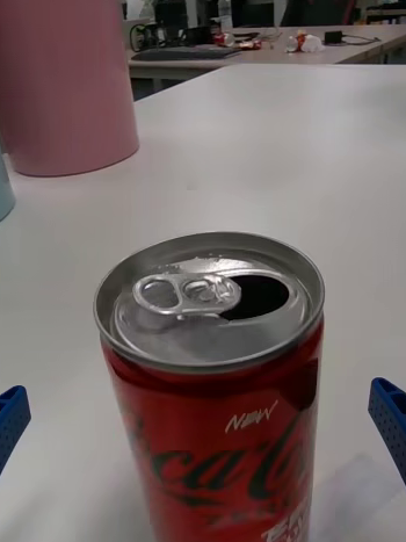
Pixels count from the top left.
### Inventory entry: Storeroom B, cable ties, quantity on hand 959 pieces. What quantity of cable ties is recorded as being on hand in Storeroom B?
The recorded quantity on hand is 959 pieces.

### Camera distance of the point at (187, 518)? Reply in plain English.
Close to 11.4 centimetres.

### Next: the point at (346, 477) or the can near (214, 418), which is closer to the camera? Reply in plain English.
It looks like the can near (214, 418) is nearer.

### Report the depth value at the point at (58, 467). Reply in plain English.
Roughly 18.5 centimetres.

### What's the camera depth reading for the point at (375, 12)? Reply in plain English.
Maybe 316.0 centimetres.

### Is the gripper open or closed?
Open

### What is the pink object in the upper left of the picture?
A pink cylindrical container

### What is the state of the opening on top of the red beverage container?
Open

